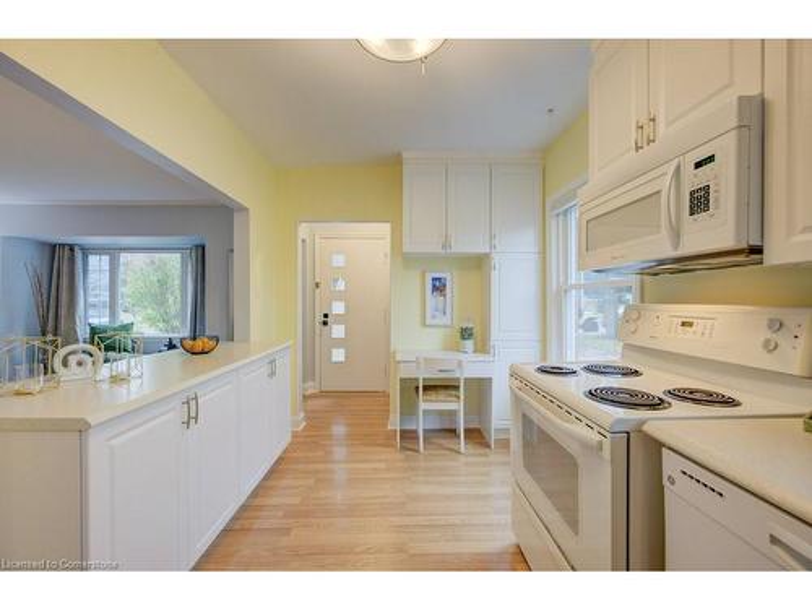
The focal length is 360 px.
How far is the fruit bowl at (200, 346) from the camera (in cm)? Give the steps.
Edges: (180, 346), (219, 341)
True span ~ 23.8 cm
Span in the image = sqrt((219 - 180)**2 + (346 - 341)**2) = 39 px
Distance = focal length * true span / span in the image = 360 * 23.8 / 39 = 219.7 cm
